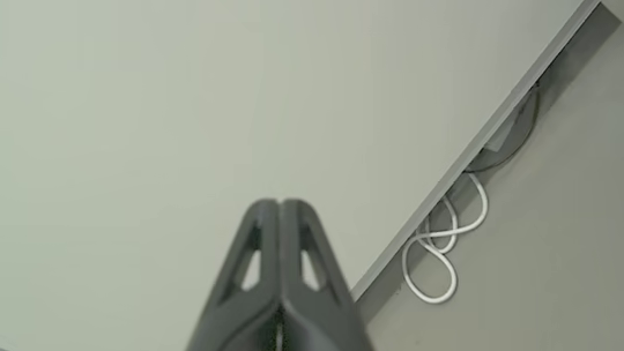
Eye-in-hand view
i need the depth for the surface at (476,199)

88.3 cm

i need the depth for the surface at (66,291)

86.2 cm

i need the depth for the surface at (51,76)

69.5 cm

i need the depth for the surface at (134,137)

75.1 cm

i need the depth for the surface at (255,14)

69.2 cm

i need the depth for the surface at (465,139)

81.9 cm

